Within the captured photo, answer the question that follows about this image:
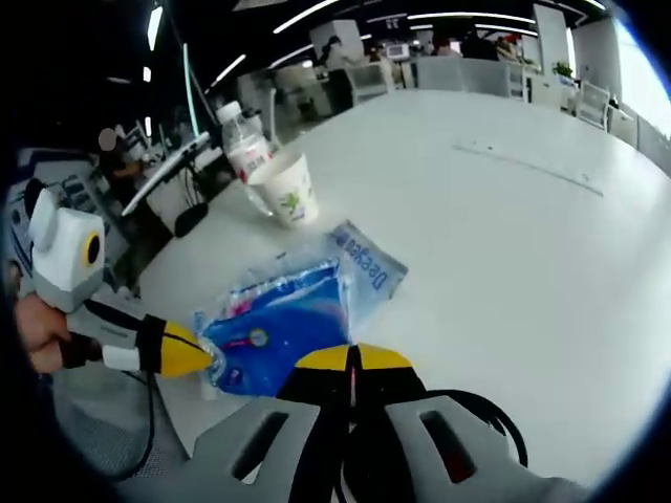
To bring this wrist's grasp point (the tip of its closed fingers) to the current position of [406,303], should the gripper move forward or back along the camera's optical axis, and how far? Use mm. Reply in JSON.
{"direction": "forward", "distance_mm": 46}

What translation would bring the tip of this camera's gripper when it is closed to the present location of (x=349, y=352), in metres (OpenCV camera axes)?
(-0.009, -0.006, -0.033)

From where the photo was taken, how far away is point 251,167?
26.0 cm

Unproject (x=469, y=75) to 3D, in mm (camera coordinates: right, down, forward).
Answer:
(523, -718, 625)

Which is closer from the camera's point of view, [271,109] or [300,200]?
[300,200]

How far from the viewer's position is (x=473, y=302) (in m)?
0.15

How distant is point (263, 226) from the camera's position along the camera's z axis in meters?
0.31

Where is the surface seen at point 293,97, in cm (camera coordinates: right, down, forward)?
(-102.6, -288.4, 357.9)

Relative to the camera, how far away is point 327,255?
223mm

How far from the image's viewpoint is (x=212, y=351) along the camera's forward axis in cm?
14.9

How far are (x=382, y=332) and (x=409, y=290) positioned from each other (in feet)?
0.14

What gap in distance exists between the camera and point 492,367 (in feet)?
0.38

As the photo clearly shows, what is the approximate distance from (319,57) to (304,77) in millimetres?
566

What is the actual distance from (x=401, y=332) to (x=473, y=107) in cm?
66.2

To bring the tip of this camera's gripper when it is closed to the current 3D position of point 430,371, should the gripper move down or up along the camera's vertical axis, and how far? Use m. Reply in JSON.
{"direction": "down", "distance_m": 0.033}

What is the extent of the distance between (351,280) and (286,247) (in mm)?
107

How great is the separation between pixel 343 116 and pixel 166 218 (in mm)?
1549

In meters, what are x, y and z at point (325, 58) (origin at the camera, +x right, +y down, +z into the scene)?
(-0.308, -2.880, 2.513)

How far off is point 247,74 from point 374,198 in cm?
495.2

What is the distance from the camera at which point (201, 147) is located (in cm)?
38.8

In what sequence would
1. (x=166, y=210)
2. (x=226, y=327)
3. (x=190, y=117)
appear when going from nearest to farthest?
(x=226, y=327), (x=190, y=117), (x=166, y=210)

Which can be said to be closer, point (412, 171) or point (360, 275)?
point (360, 275)

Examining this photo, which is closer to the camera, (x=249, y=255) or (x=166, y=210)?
(x=249, y=255)

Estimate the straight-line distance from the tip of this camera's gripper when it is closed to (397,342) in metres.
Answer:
0.04

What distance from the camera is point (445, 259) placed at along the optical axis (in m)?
0.19

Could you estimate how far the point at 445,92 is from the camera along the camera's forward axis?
26.30 inches

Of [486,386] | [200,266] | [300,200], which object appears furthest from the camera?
[200,266]
